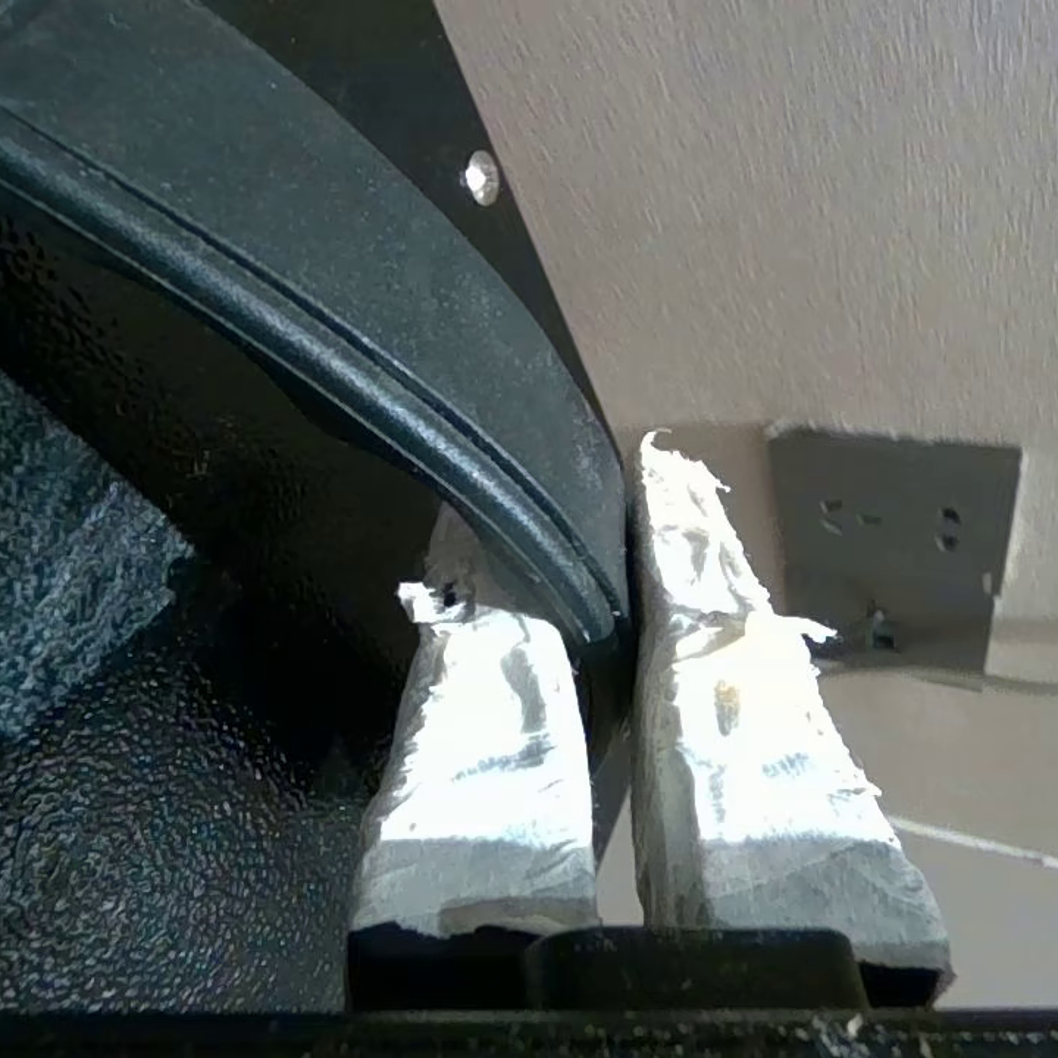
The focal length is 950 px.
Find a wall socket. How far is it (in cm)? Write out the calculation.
Pixel: (895, 509)
Edges: (782, 542), (1004, 564)
Size in pixels = sqrt((1004 - 782)**2 + (564 - 542)**2) = 223 px
Actual size ~ 9.4 cm
Distance = focal length * actual size / size in pixels = 950 * 9.4 / 223 = 40.0 cm
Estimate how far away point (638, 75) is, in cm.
28.6
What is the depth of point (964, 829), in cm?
61.1
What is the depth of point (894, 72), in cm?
25.8
